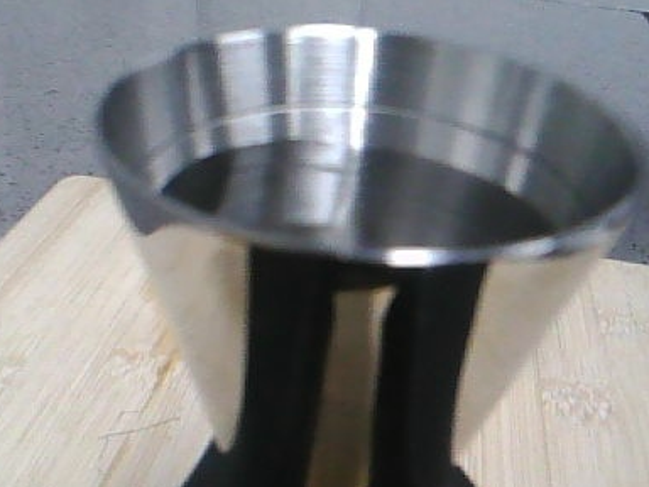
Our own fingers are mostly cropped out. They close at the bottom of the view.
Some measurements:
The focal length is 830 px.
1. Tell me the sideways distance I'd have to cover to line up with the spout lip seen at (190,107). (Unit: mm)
Left by 14 mm.
